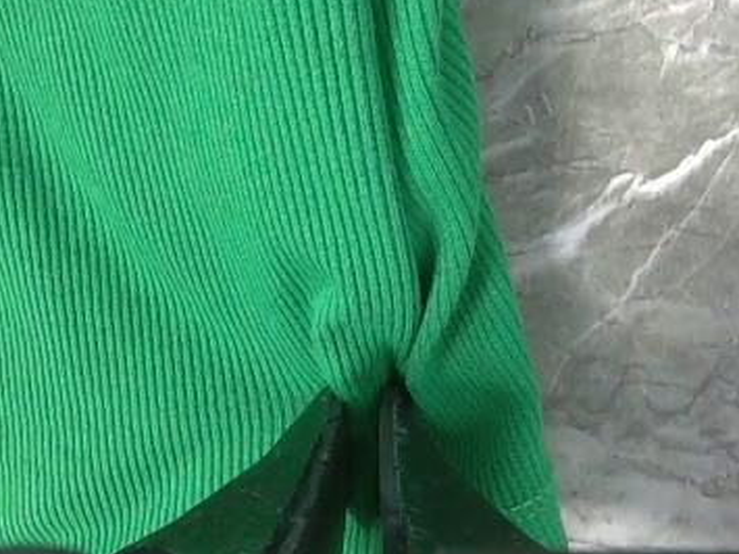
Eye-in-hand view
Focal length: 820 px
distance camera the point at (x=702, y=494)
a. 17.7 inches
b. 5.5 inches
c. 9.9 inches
b
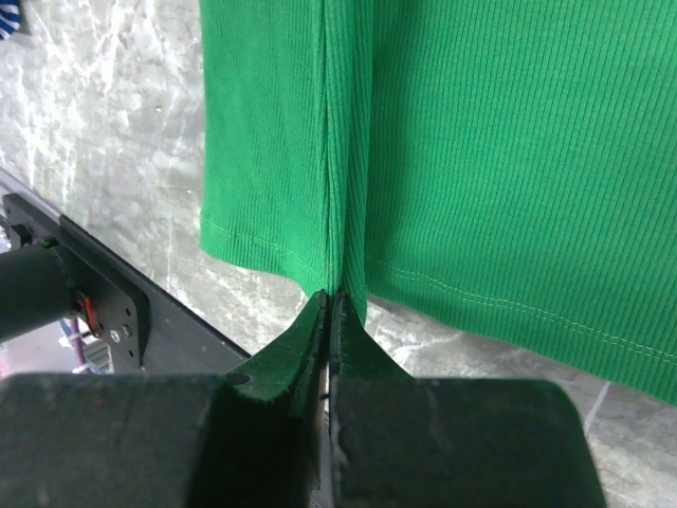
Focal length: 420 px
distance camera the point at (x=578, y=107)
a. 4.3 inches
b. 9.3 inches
a
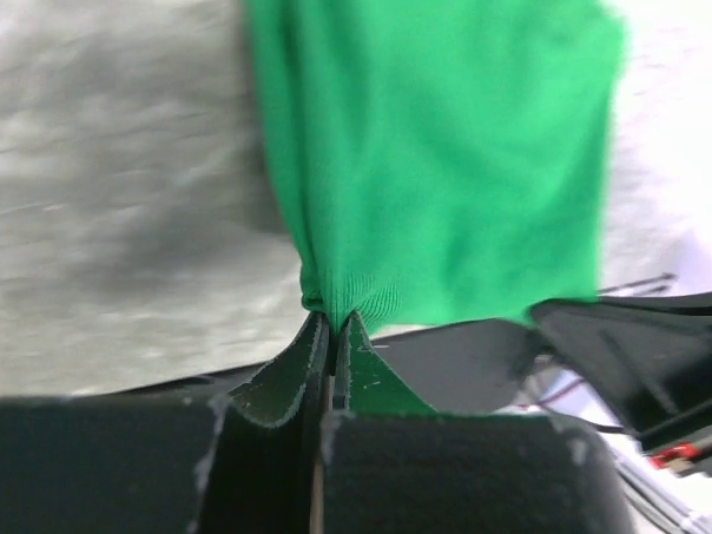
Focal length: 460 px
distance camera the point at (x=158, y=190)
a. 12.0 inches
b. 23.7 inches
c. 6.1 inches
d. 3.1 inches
c
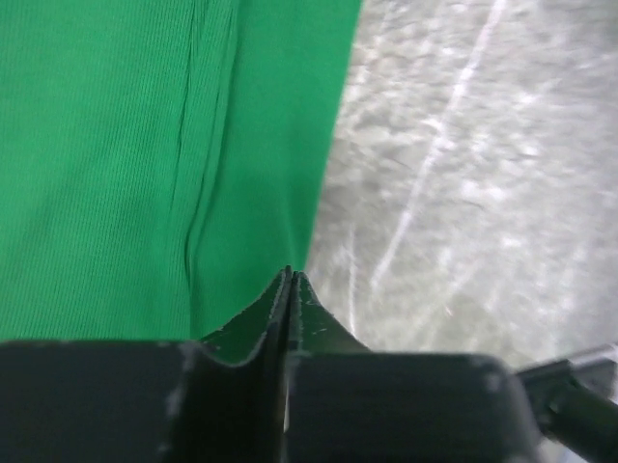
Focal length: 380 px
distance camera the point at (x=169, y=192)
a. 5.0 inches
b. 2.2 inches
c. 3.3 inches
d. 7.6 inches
d
